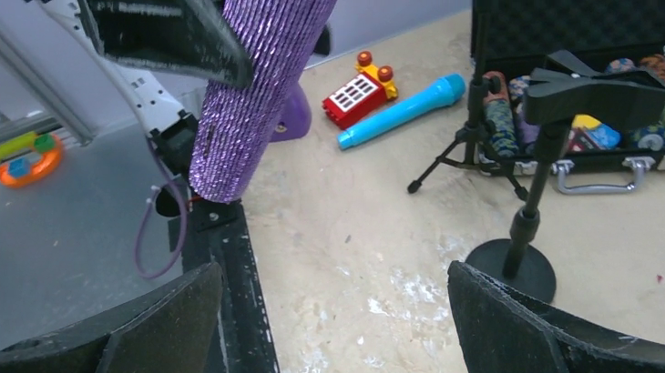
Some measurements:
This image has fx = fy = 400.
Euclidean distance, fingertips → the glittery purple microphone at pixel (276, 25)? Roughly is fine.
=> 10 centimeters
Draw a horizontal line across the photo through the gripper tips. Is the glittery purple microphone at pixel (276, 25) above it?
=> yes
